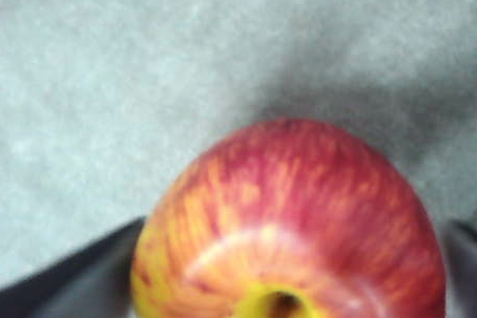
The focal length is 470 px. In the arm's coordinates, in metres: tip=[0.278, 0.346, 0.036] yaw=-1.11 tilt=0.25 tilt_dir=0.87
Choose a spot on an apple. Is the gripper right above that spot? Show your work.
Apple: pixel (287, 254)
Going straight down, the gripper lands at: (299, 228)
Gap right in the picture ~ 0.001 m
Gap up in the picture ~ 0.009 m, after correcting for the viewing angle (in raw pixels, the point is below the landing spot)
Picture right, in the arm's axes = (cos(yaw), sin(yaw)) = (cos(-1.11), sin(-1.11)) = (0.445, -0.896)
Picture up, in the arm's axes = (-sin(yaw), cos(yaw)) = (0.896, 0.445)
Move = gap right * picture right + gap up * picture up = 0.001 * (0.445, -0.896) + 0.009 * (0.896, 0.445) = (0.009, 0.003) m
Target = tip + move = (0.278, 0.346) + (0.009, 0.003) = (0.287, 0.349) m
Length of the move = sqrt(0.009**2 + 0.003**2) = 0.009 m
Lined up (within 0.02 m)? 0.009 < 0.02, so yes
